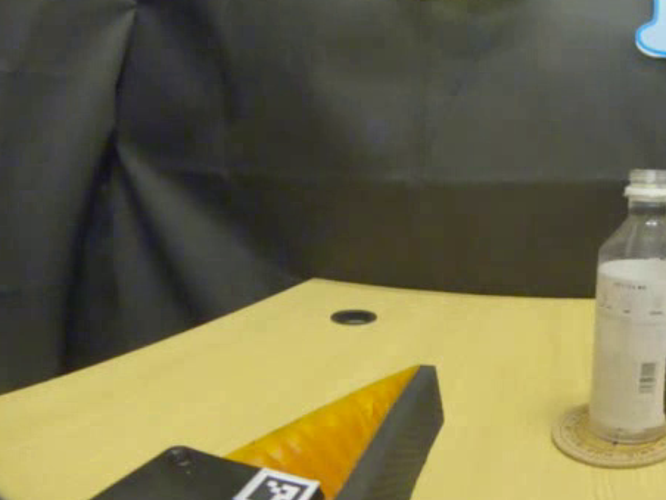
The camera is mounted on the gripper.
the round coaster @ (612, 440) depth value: 25.9 cm
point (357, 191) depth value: 68.3 cm
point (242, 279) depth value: 79.7 cm
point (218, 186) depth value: 77.5 cm
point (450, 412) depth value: 36.2 cm
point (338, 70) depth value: 65.0 cm
